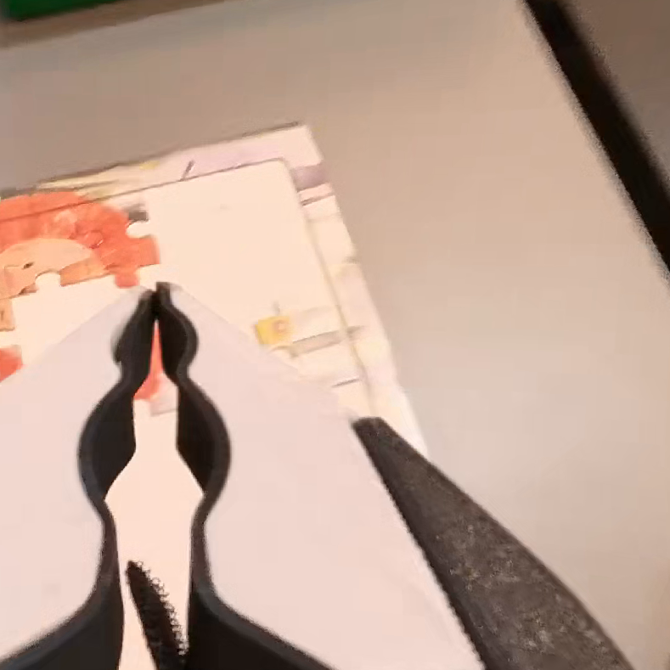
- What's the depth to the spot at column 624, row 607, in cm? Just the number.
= 26.3
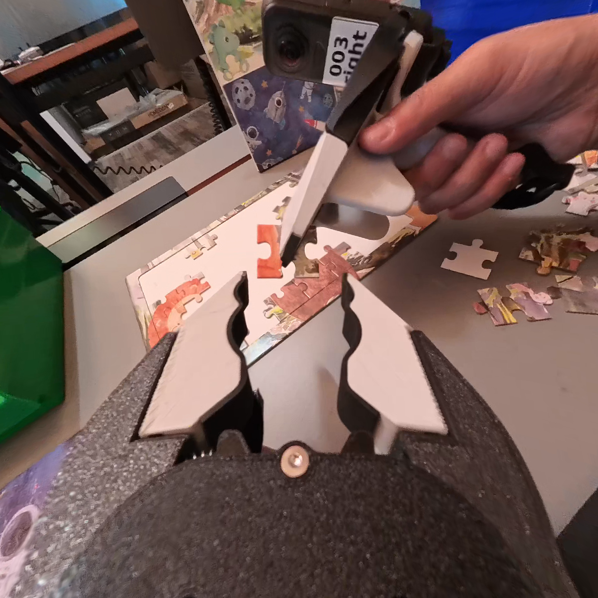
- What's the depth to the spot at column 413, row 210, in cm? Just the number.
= 25.8
